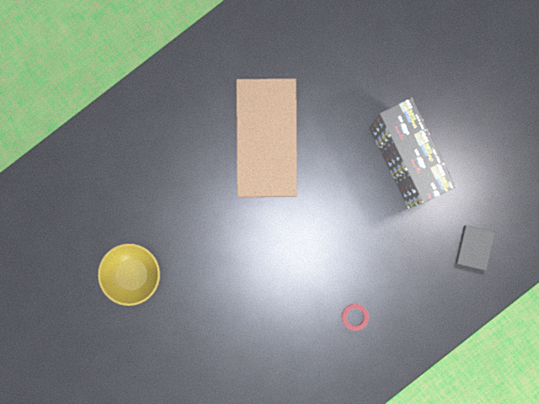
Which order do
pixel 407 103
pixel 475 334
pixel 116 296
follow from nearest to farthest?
1. pixel 407 103
2. pixel 116 296
3. pixel 475 334

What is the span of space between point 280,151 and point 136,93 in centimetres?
28.6

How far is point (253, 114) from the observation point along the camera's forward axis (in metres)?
2.088

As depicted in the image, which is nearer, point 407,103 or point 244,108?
point 407,103

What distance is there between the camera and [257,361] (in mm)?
2097

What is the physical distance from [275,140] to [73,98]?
1.030m

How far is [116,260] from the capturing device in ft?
6.875

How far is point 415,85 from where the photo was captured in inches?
83.52

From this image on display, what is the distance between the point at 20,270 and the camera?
6.908 feet

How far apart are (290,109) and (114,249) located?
40.3cm

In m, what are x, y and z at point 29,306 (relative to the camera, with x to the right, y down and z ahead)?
(-0.435, 0.190, 2.102)

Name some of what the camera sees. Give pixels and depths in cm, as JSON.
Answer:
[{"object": "box", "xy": [411, 154], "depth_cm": 190.4}]

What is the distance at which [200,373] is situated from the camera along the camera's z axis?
2096mm

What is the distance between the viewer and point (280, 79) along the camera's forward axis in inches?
82.34

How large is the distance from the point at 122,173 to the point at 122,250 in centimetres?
14.2

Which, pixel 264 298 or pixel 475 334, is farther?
pixel 475 334

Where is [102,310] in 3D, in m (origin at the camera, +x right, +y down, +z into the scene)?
(-0.303, 0.196, 2.102)

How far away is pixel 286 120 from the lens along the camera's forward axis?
2.088m
